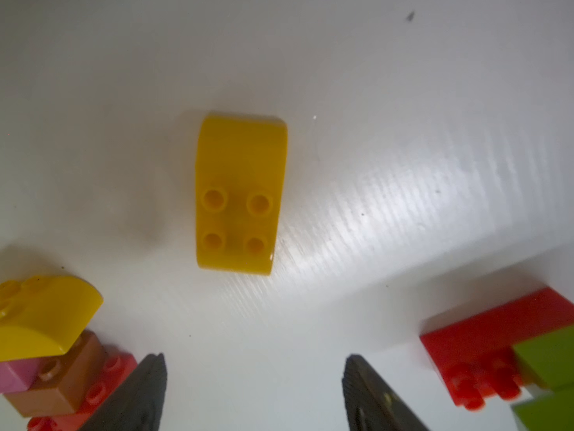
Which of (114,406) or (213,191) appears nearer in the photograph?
(114,406)

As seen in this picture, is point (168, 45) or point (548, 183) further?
point (548, 183)

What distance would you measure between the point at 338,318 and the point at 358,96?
0.10 m

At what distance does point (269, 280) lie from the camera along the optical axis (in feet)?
0.43

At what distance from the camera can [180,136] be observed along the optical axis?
10.1 centimetres

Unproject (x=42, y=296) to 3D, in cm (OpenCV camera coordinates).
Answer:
(-11.4, 3.5, 10.8)

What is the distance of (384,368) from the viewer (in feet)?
0.53

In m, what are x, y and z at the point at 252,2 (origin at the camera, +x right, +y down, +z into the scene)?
(-0.012, -0.066, 0.087)

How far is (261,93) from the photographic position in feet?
0.32

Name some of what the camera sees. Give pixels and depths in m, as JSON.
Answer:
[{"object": "table", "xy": [42, 107], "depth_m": 0.092}, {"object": "yellow brick", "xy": [241, 192], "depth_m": 0.093}]

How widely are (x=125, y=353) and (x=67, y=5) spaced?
0.527 feet

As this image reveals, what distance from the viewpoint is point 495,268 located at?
0.447 ft

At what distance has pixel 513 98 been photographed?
106 mm

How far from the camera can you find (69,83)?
0.09 m

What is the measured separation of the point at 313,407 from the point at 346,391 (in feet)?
0.32

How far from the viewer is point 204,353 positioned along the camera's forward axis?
14.9cm

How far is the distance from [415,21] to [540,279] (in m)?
0.13

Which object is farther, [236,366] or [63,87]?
[236,366]
